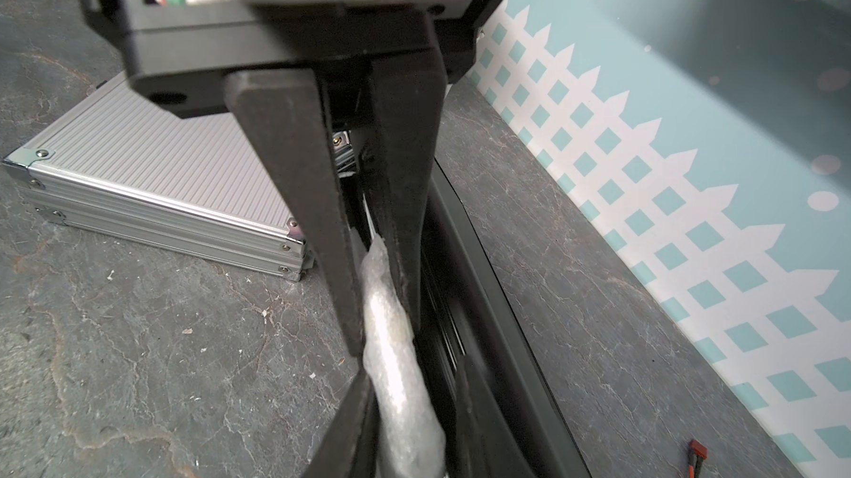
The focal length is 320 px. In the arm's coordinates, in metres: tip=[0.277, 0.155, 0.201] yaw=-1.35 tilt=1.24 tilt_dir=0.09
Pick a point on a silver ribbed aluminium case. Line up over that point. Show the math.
Silver ribbed aluminium case: pixel (126, 171)
Going straight down, the gripper lands at: (414, 391)
Offset right in the picture ≈ -0.186 m
Offset up in the picture ≈ 0.153 m
Picture right, in the arm's axes = (cos(yaw), sin(yaw)) = (cos(-1.35), sin(-1.35)) = (0.219, -0.976)
Picture up, in the arm's axes = (-sin(yaw), cos(yaw)) = (0.976, 0.219)
Move = offset right × picture right + offset up × picture up = -0.186 × (0.219, -0.976) + 0.153 × (0.976, 0.219) = (0.109, 0.215) m
New position = tip + move = (0.277, 0.155) + (0.109, 0.215) = (0.386, 0.370) m
Length of the move = √(0.109² + 0.215²) = 0.241 m
Lined up to begin with (within 0.02 m)? 0.241 ≥ 0.02, so no
